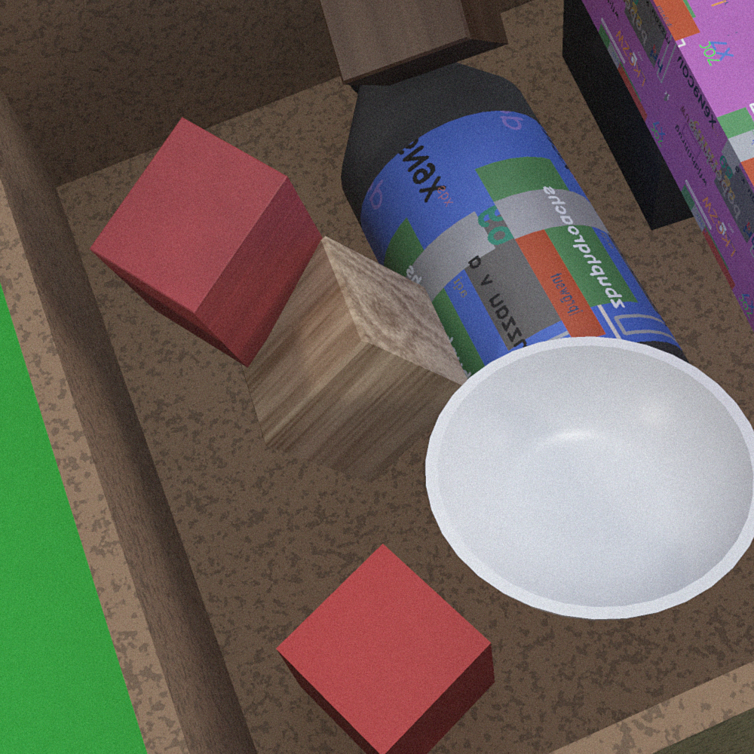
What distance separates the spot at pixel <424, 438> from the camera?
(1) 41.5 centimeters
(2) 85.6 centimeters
(1)
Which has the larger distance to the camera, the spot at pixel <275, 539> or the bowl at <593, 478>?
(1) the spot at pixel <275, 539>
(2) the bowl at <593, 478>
(1)
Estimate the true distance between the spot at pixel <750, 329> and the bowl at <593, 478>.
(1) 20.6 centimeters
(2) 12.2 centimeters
(2)
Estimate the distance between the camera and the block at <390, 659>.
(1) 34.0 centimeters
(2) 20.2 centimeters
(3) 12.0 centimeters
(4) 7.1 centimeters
(1)
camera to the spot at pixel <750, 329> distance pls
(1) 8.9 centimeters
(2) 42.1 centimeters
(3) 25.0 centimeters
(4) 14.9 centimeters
(2)
